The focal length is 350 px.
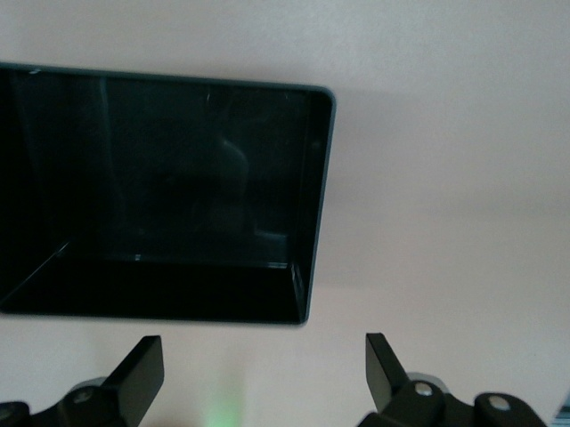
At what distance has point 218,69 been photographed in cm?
34.2

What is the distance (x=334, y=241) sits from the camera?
0.429m

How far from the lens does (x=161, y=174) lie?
1.251 ft

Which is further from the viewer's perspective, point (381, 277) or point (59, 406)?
point (381, 277)

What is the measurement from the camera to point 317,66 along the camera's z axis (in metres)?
0.343

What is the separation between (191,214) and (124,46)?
184 mm

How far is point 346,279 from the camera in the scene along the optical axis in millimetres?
453

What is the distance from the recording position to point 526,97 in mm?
360

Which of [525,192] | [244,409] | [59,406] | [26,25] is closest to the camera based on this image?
[59,406]

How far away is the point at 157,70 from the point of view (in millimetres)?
341

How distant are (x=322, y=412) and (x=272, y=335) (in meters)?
0.188

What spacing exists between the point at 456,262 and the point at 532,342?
8.01 inches

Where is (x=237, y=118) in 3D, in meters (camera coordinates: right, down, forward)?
(-0.052, -0.100, 0.358)

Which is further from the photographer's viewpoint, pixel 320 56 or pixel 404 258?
pixel 404 258

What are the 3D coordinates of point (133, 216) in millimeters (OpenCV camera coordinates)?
(-180, 2, 400)

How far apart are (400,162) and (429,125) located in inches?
1.92

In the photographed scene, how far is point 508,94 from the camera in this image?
35.8 centimetres

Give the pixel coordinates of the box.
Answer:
(315,196)
